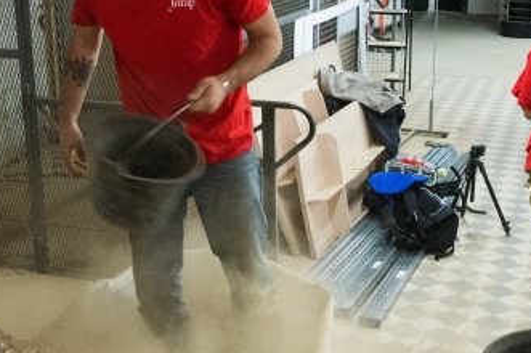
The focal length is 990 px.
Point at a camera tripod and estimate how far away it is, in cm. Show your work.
Position in the image: (469, 186)
Edge pixels: (470, 148), (504, 235)
Apparent size = √((504 − 470)² + (235 − 148)²) = 93 px
Real size ≈ 44.5 cm
Depth = focal length × real size ÷ apparent size = 990 × 44.5 ÷ 93 = 473.7 cm
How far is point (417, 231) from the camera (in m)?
4.269
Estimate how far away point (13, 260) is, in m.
3.873
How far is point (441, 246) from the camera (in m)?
4.272
